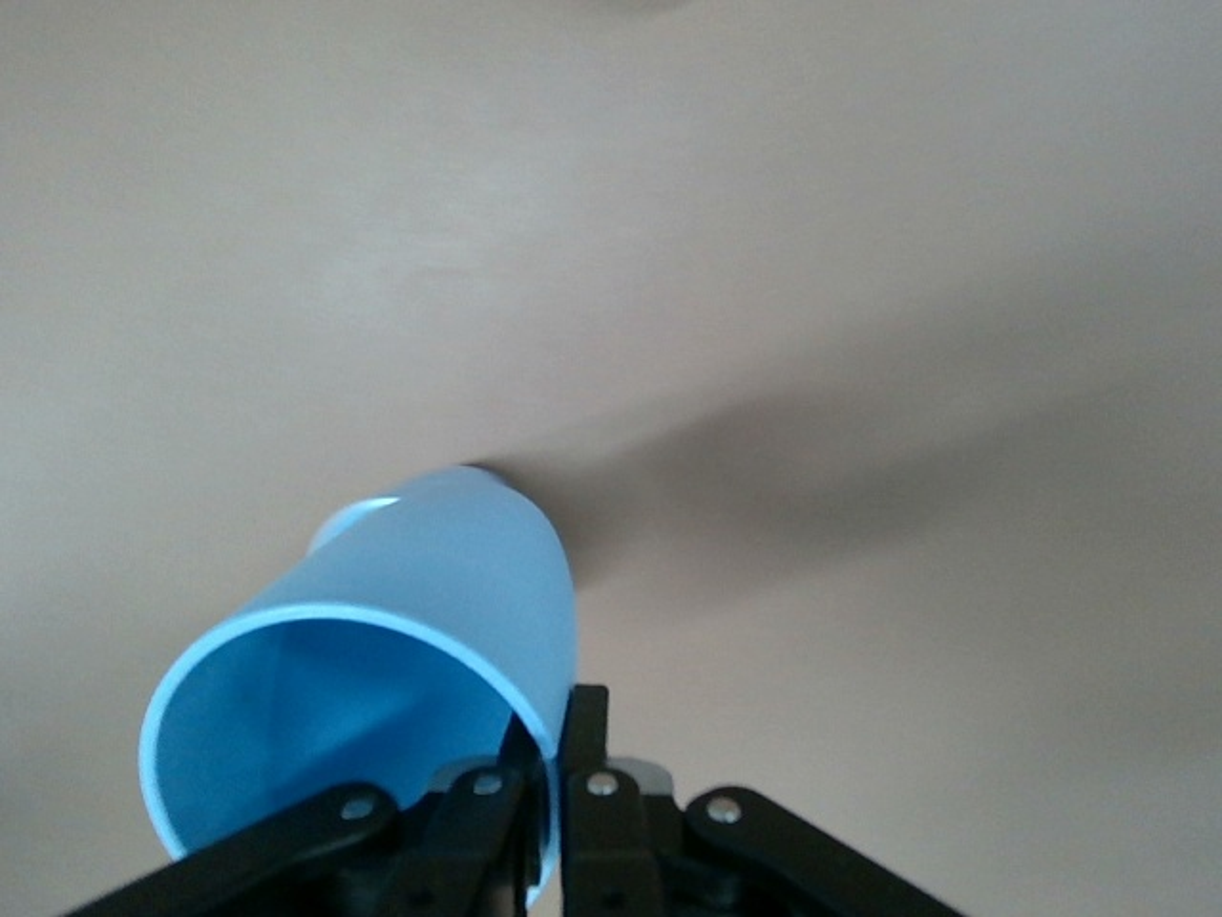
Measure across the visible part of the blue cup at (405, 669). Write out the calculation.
Actual size ≈ 6.8 cm
Edge pixels: (188, 651), (572, 683)
Size in the image = sqrt((572 - 188)^2 + (683 - 651)^2) = 385 px
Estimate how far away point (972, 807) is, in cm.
42.9
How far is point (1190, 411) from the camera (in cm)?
36.6
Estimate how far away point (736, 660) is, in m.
0.420
